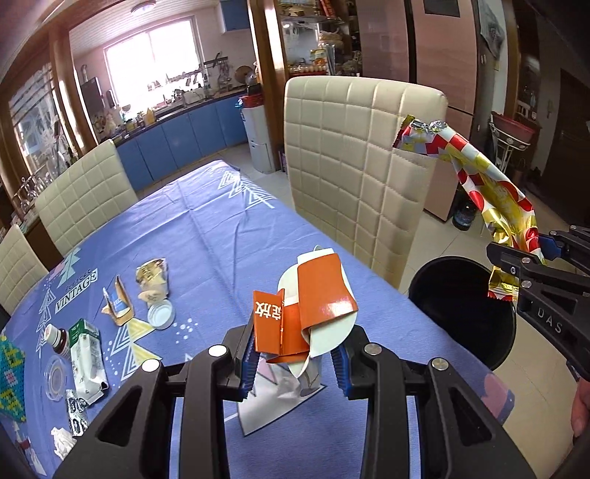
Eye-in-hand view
Q1. how far away is the spot at <419, 91> from the spot at <433, 250>
Use m. Number only.
A1. 1.194

Q2. What is the depth value of the spot at <273, 80> (m)? Number only.
A2. 1.469

Q3. I want to know how far the spot at <329, 215> is from the camera. Use m. Number only.
A3. 0.576

Q4. Estimate the camera's range to the spot at <433, 250>. Use m. Number only.
A4. 1.207

Q5. the spot at <422, 147> further from lens than the spot at <428, 257>
Answer yes or no.
A5. No

Q6. Give me the range from the camera to the spot at <232, 413>. Use m. Number only.
A6. 0.169

